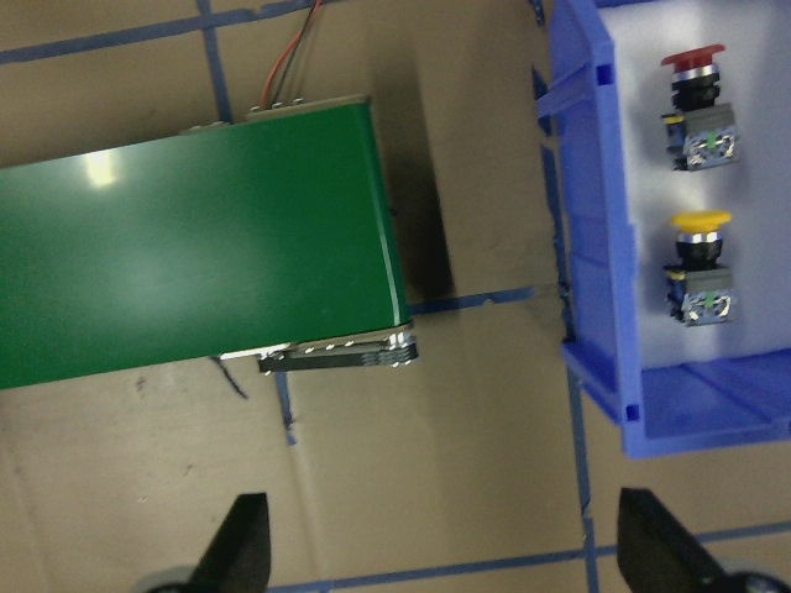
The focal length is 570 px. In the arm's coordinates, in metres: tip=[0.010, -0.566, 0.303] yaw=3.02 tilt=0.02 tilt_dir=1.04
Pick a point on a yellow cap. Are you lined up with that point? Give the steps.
Yellow cap: at (705, 221)
Where the gripper would land: (418, 324)
Gap right in the picture ≈ 0.192 m
Gap up in the picture ≈ 0.077 m
Picture right, in the arm's axes = (cos(yaw), sin(yaw)) = (cos(3.02), sin(3.02)) = (-0.993, 0.121)
Picture up, in the arm's axes = (-sin(yaw), cos(yaw)) = (-0.121, -0.993)
Move = gap right × picture right + gap up × picture up = 0.192 × (-0.993, 0.121) + 0.077 × (-0.121, -0.993) = (-0.200, -0.053) m
Goal = tip + move = (0.010, -0.566) + (-0.200, -0.053) = (-0.190, -0.619) m
Length of the move = √((-0.200)² + (-0.053)²) = 0.207 m
Lined up (within 0.02 m)? 0.207 ≥ 0.02, so no
